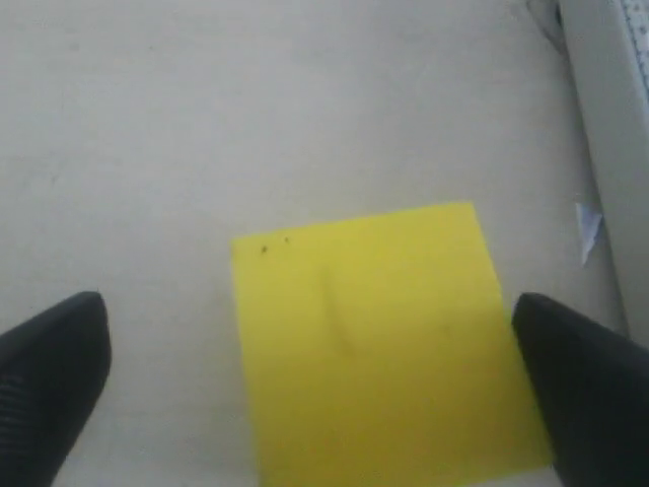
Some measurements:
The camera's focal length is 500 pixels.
what depth is the point at (x=448, y=455) at
Use cm. Leave out the unit. 10.4
So how far away from us is the point at (x=330, y=108) in this picture? Use cm. Leave out the unit. 20.4
Tell me how far into the scene the point at (x=318, y=237) sits, measured from the camera. Use cm. Leave out the unit. 12.1
For this image, is the camera closer to the point at (x=98, y=442) or not, when compared with the point at (x=363, y=57)? yes
What's the z-distance of the point at (x=297, y=379) from the camera? Use cm. Leave out the unit. 10.8
The point at (x=318, y=237) to the point at (x=297, y=379), how far? Use cm. Leave out the unit. 3.3
Estimate how far from the lens the point at (x=574, y=465) is. Use cm. Leave out the unit. 10.0
